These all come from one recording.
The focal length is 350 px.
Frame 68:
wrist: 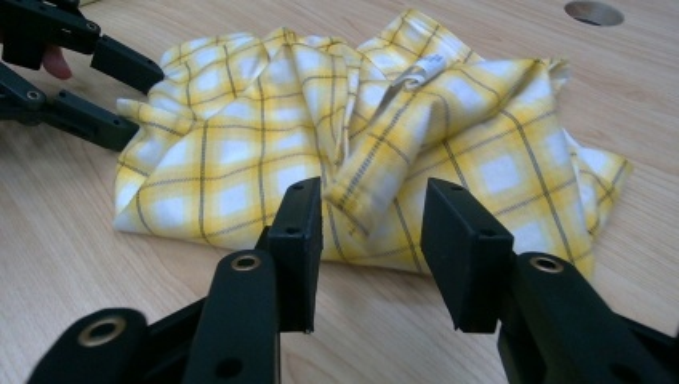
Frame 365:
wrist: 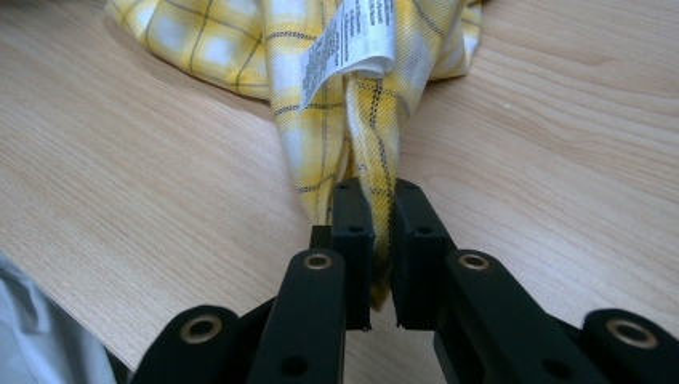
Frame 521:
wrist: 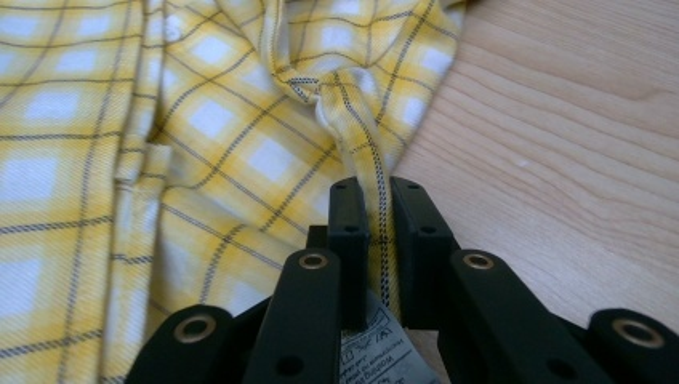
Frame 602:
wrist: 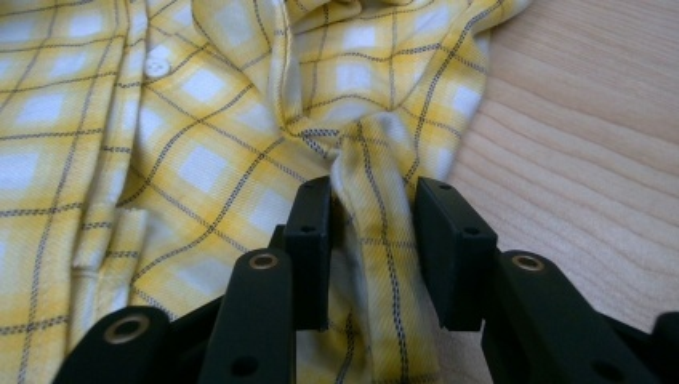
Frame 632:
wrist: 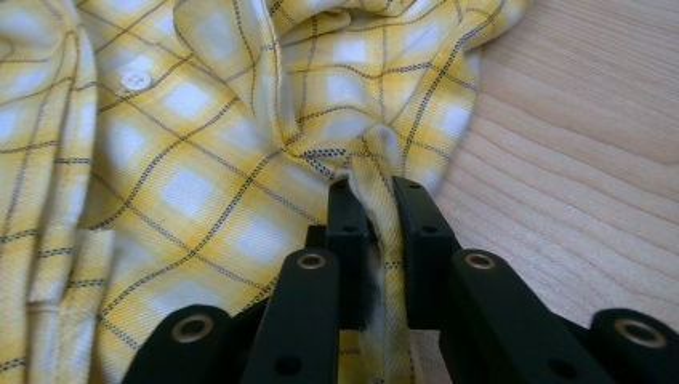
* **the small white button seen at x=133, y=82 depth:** 5 inches
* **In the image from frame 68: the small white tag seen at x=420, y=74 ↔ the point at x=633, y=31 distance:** 11 inches
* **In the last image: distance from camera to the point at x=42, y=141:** 4 inches
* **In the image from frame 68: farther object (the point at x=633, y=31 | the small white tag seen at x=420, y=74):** the point at x=633, y=31
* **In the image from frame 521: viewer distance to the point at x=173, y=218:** 4 inches
